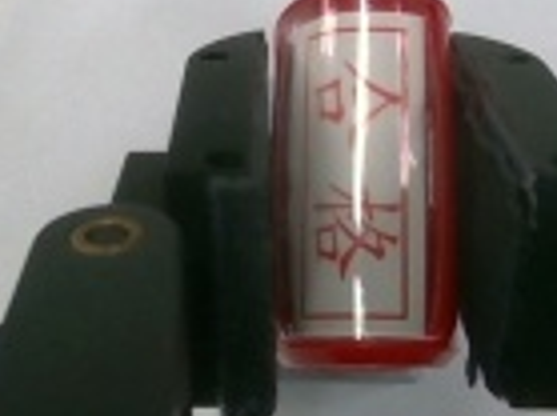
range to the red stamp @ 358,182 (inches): 4.0
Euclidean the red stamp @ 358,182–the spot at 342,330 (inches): 0.7
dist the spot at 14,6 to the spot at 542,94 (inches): 3.5
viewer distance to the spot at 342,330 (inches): 3.9
